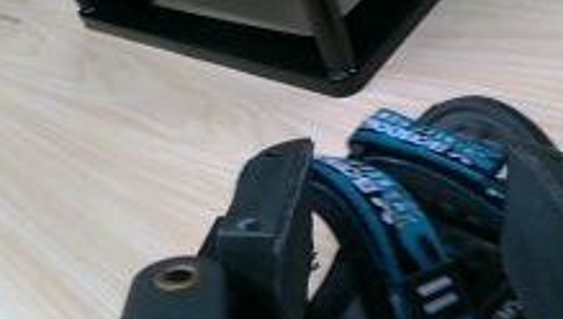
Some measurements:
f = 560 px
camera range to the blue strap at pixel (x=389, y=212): 12 centimeters.
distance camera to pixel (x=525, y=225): 9 centimeters.
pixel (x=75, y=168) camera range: 33 centimeters.
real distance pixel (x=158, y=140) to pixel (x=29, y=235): 8 centimeters.
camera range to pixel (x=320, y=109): 29 centimeters.
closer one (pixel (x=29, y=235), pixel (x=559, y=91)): Pixel (x=559, y=91).
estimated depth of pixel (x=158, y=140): 32 centimeters.
